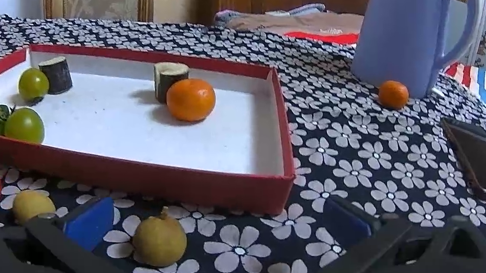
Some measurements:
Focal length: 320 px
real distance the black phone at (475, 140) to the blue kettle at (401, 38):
19.4 centimeters
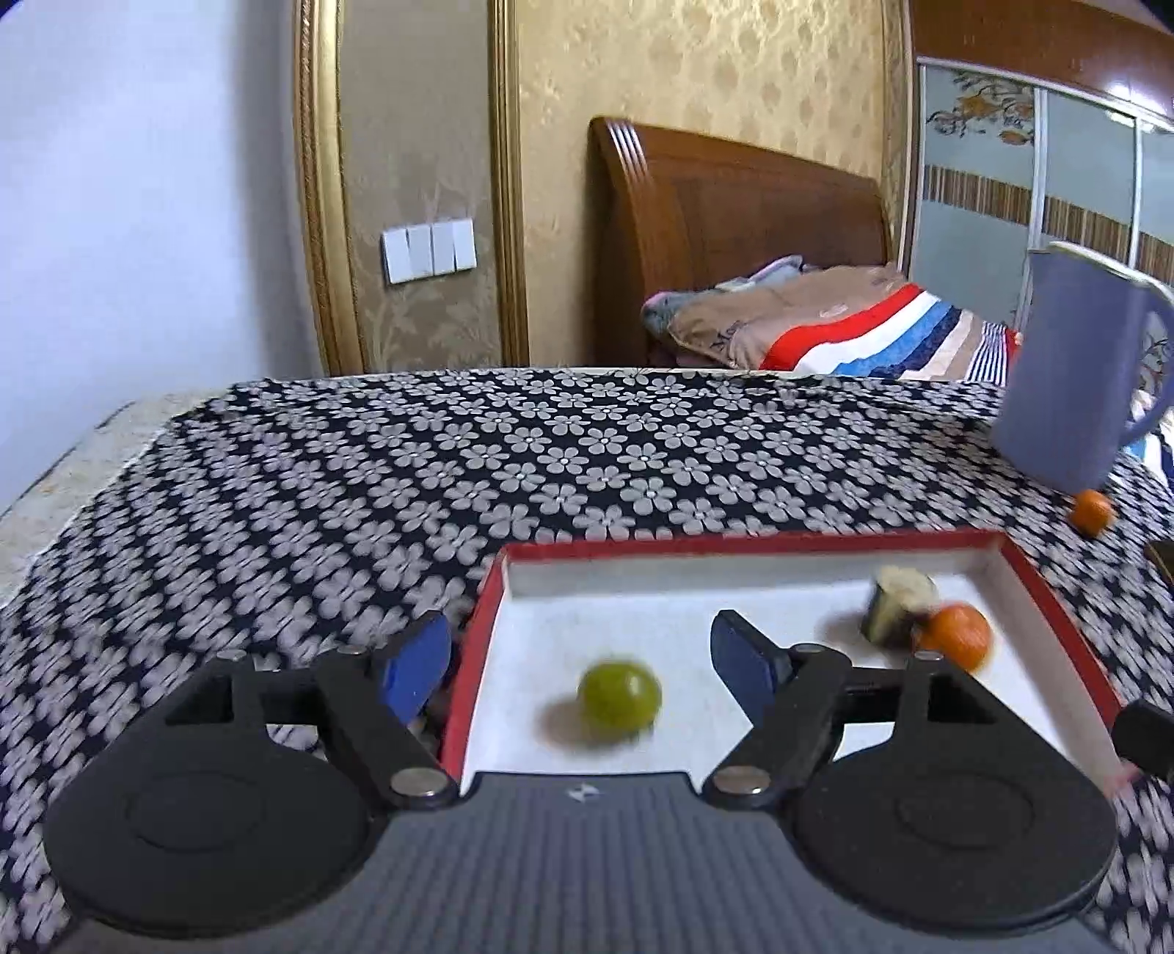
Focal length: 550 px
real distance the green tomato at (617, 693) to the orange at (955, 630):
17.0 centimeters
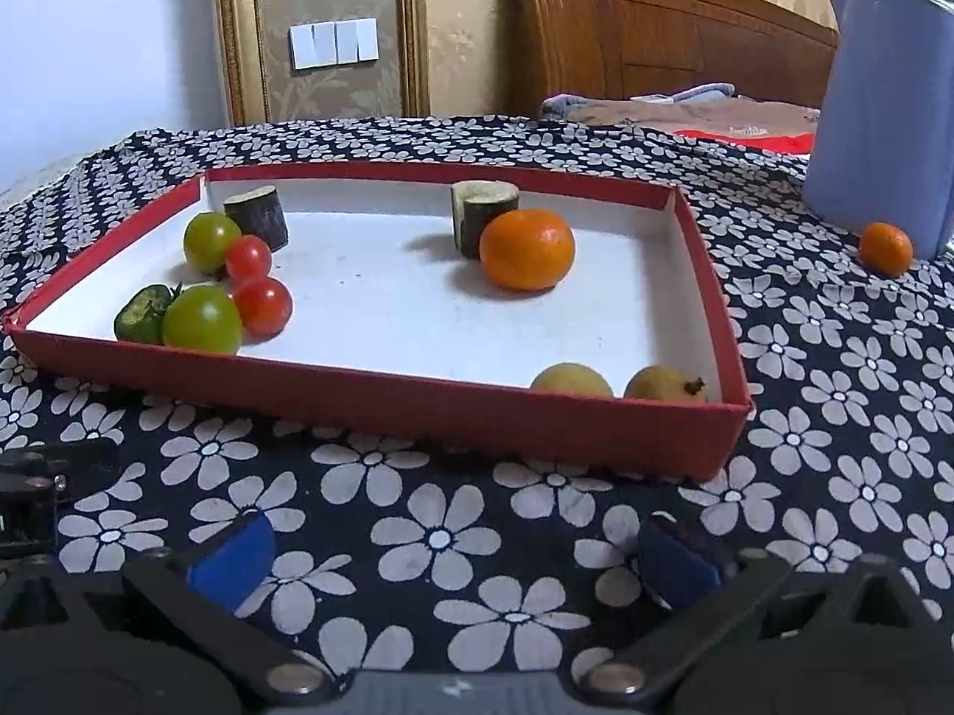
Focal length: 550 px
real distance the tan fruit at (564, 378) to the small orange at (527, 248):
9.0 centimeters
